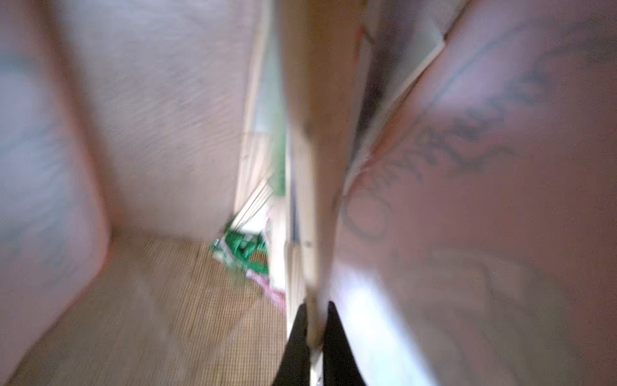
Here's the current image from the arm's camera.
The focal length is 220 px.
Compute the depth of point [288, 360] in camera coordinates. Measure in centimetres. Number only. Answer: 6.5
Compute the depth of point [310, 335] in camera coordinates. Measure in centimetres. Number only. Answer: 7.8
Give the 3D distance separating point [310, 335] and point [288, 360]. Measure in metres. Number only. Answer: 0.015
